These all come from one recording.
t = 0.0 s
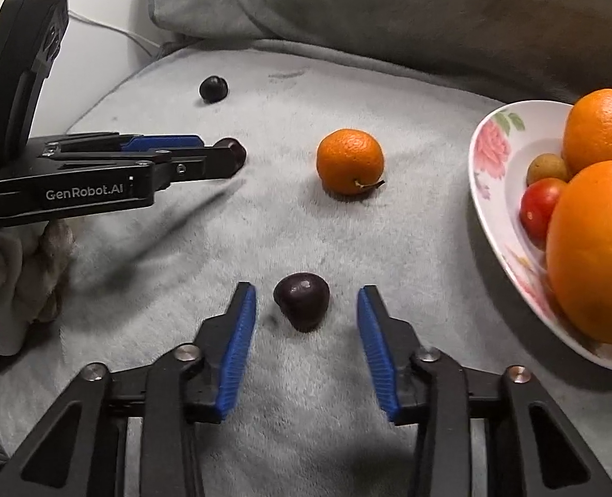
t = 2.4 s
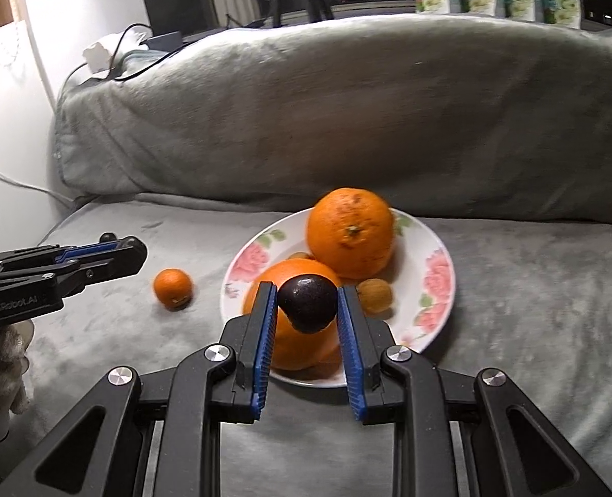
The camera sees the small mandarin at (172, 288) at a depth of 26.6 cm.
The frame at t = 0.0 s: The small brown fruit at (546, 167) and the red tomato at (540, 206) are 3.4 cm apart.
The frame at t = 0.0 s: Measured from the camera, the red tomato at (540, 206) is 12.3 cm away.
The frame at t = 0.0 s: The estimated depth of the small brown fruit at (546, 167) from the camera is 13.6 cm.
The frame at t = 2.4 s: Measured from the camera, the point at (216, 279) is 30.0 cm away.
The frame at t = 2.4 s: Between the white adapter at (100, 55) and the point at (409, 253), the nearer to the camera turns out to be the point at (409, 253).
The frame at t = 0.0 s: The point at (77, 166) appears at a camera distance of 10.5 cm.
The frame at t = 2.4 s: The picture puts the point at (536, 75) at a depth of 18.1 cm.
